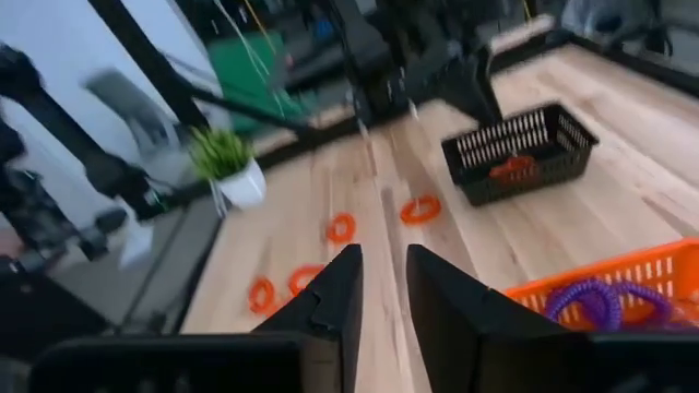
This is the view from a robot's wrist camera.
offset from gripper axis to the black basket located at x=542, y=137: right: 23.9 cm / down: 3.5 cm
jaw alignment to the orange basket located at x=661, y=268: right: 21.8 cm / down: 8.7 cm
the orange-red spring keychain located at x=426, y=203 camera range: 49.2 cm
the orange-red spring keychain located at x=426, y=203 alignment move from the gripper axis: right: 8.6 cm / down: 12.6 cm
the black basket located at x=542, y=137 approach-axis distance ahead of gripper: 37.6 cm
